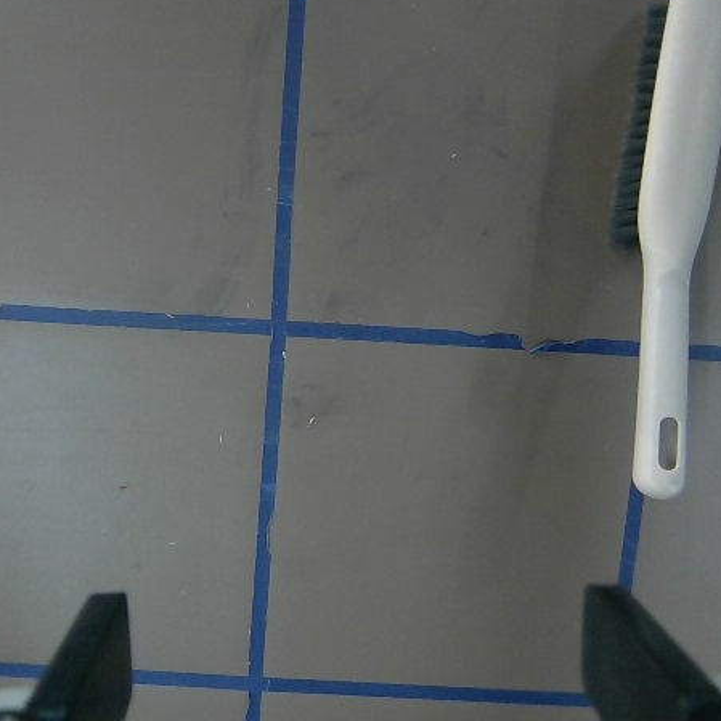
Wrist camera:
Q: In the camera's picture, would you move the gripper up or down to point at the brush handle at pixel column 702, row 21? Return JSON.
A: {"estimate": "up"}
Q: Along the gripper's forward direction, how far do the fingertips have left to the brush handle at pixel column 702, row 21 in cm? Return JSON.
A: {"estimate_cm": 25.2}
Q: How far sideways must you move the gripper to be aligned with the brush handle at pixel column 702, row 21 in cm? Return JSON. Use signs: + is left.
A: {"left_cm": -19.8}
